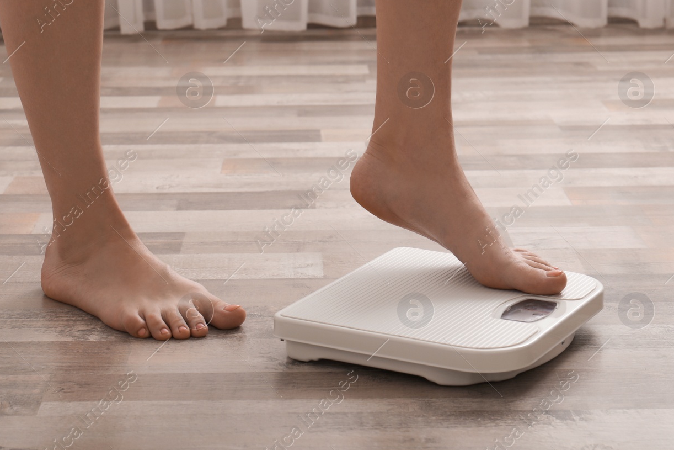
i need the depth for the white bathroom scale
Answer:
139 centimetres
